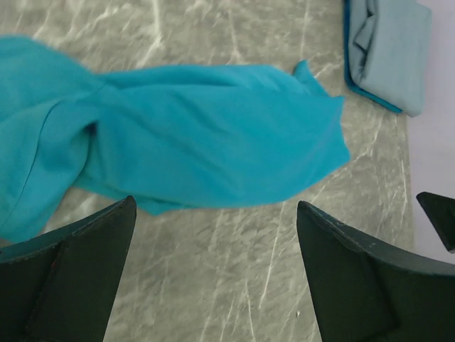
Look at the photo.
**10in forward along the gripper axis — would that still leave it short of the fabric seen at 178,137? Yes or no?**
no

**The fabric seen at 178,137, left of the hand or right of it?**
left

